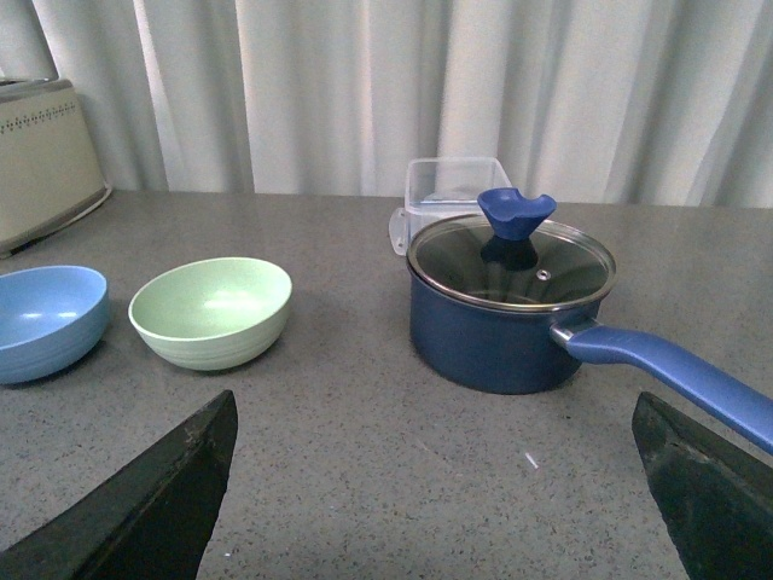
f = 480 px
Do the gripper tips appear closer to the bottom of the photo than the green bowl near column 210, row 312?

Yep.

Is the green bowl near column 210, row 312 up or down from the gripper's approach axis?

Go down.

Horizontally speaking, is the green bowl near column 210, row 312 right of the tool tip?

nope

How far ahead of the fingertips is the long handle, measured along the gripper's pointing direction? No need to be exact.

I'd say 0.13m.

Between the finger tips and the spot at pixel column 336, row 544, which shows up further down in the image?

In the image, the spot at pixel column 336, row 544 appears further down.

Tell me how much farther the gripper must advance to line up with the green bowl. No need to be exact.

The green bowl: 0.31m.

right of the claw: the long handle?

yep

